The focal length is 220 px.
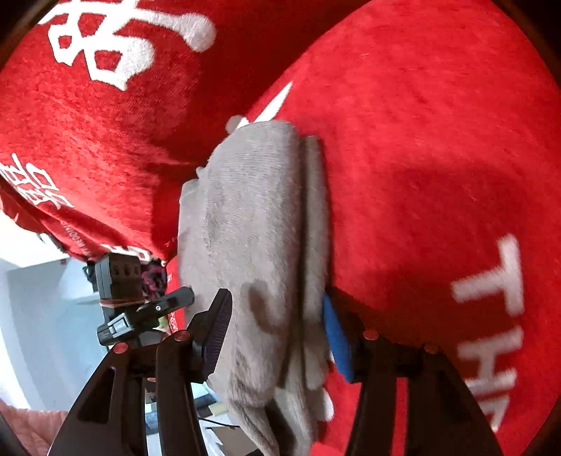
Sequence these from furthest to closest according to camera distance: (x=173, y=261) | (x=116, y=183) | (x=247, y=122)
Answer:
(x=173, y=261)
(x=116, y=183)
(x=247, y=122)

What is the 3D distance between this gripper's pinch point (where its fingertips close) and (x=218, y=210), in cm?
7.3

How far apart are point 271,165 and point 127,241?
70.7 cm

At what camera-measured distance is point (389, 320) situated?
0.291 ft

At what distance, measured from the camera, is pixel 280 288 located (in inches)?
4.19

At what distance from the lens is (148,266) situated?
2.676 feet

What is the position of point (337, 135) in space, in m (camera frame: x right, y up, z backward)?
(0.035, 0.060, -0.111)

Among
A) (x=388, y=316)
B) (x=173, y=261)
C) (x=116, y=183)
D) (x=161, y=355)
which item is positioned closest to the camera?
(x=161, y=355)

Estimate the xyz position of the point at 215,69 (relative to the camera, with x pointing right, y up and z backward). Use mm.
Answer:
(-54, 153, -145)

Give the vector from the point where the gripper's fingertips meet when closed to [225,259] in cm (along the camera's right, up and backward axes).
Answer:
(-3.4, 2.4, -1.0)

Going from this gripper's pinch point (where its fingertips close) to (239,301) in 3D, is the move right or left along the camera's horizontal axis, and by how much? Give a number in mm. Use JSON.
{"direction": "left", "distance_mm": 22}

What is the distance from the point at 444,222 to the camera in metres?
0.068

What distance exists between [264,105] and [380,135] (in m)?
0.123

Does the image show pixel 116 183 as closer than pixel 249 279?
No

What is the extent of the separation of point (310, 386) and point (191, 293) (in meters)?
0.165

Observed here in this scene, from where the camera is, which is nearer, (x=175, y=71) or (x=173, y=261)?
(x=175, y=71)

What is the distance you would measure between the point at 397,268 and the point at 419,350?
0.039m

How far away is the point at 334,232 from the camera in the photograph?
11.7cm

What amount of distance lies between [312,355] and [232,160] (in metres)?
0.133

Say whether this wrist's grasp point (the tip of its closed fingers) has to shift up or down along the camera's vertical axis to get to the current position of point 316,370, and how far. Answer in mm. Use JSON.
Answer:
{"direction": "down", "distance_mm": 41}

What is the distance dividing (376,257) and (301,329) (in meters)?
0.056

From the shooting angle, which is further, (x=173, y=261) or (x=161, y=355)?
(x=173, y=261)

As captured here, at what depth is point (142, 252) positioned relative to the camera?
700 millimetres

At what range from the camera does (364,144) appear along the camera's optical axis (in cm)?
9.7

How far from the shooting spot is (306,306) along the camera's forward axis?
0.362 ft

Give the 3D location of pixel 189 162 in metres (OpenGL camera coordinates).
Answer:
(-0.123, 0.111, -0.278)

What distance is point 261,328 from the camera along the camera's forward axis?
0.362ft
